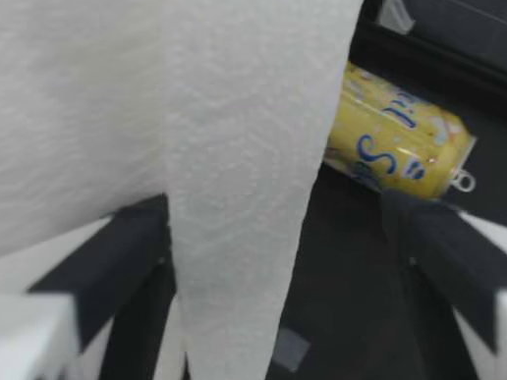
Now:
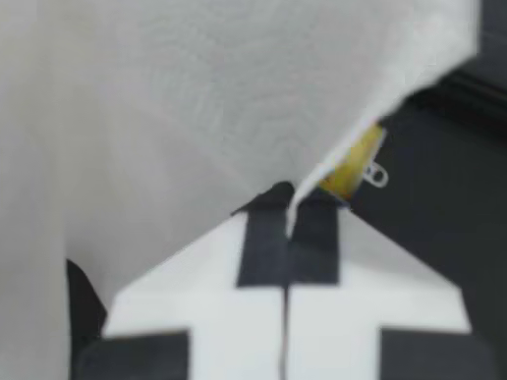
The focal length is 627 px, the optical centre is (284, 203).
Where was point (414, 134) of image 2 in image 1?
[495, 144]
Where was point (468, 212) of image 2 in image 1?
out of view
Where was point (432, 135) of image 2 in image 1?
out of view
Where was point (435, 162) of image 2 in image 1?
out of view
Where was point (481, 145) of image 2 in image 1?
out of view
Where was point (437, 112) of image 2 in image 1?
out of view
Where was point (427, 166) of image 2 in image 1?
out of view
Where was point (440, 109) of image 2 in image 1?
out of view
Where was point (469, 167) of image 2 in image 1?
out of view
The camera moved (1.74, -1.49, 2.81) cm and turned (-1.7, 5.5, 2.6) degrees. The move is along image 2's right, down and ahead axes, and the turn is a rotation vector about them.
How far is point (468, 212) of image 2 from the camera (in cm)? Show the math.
Match in image 1: out of view, so can't triangulate
Depth by eye ≈ 43.6 cm
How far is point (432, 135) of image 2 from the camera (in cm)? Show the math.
Match in image 1: out of view, so can't triangulate
Depth by eye ≈ 49.0 cm
